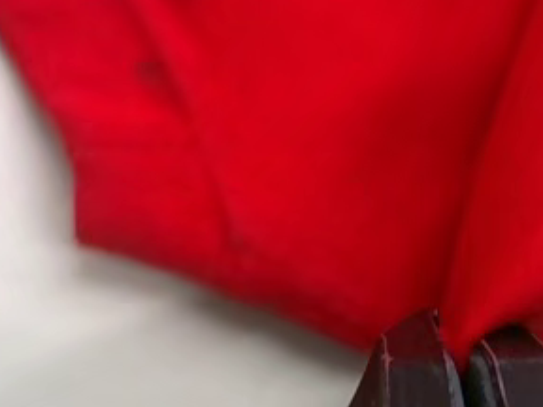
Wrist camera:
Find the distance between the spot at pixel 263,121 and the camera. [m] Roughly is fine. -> roughly 0.11 m
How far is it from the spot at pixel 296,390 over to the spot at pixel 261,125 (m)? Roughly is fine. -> roughly 0.04 m
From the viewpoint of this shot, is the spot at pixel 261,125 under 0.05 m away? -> nope
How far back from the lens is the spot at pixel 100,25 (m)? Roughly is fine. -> roughly 0.11 m
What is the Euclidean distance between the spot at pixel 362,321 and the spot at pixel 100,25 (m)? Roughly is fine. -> roughly 0.06 m
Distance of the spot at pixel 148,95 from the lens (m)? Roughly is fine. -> roughly 0.11 m
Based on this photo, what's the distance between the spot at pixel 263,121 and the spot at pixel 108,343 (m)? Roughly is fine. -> roughly 0.04 m
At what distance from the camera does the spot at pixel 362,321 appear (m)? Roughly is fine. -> roughly 0.10 m
